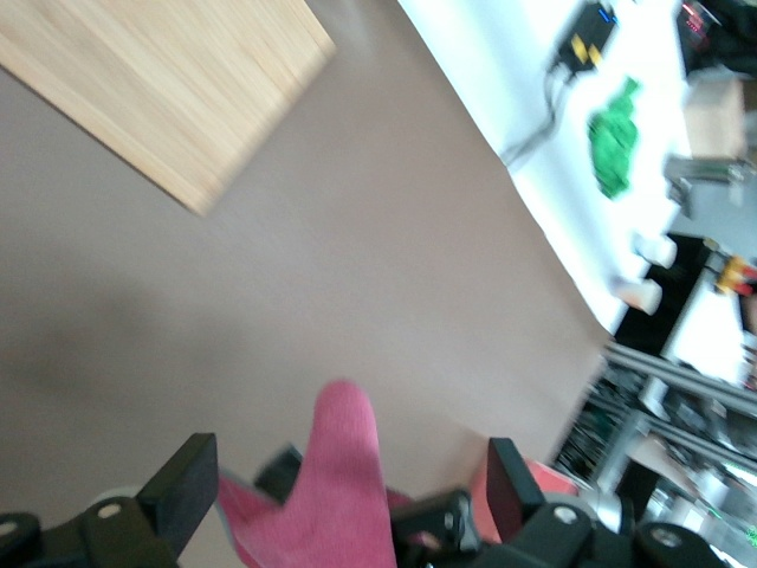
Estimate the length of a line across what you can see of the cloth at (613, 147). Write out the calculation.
Physical size ≈ 19.9 cm
Endpoints: (612, 198), (614, 98)
Size in pixels = √((614 − 612)² + (198 − 98)²) = 100 px
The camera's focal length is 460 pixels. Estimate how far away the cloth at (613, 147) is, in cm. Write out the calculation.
Depth = focal length × physical size / size in pixels = 460 × 19.9 / 100 = 91.5 cm
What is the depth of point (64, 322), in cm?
41.3
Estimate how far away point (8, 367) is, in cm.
39.6
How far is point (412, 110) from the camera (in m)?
0.599
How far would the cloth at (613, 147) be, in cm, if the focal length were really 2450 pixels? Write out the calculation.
Depth = focal length × physical size / size in pixels = 2450 × 19.9 / 100 = 487.6 cm
